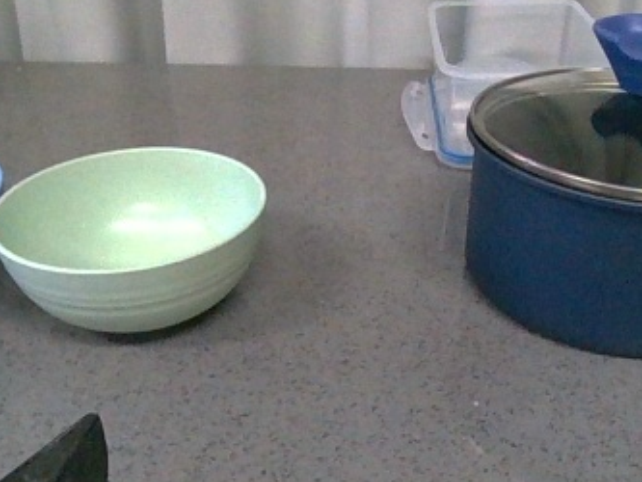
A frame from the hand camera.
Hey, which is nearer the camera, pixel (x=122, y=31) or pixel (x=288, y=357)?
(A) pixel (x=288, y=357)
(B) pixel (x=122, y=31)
A
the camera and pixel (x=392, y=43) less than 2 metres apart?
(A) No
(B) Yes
B
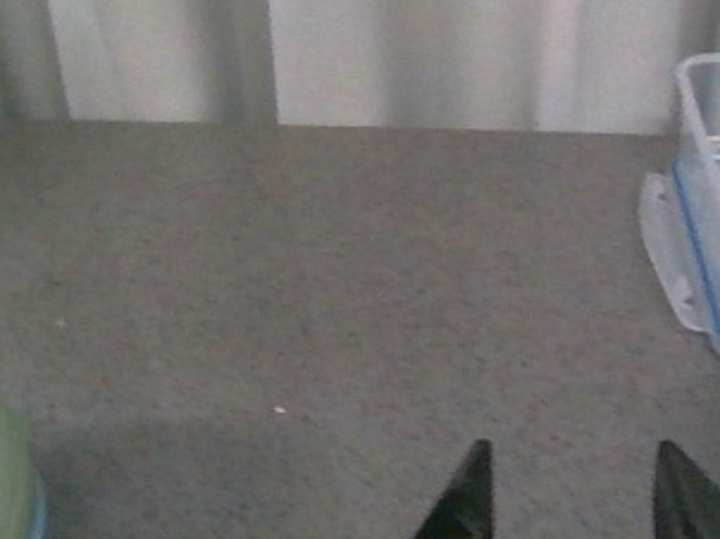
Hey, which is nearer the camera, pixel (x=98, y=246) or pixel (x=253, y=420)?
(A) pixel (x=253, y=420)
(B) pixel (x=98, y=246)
A
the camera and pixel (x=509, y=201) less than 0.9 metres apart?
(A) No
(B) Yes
B
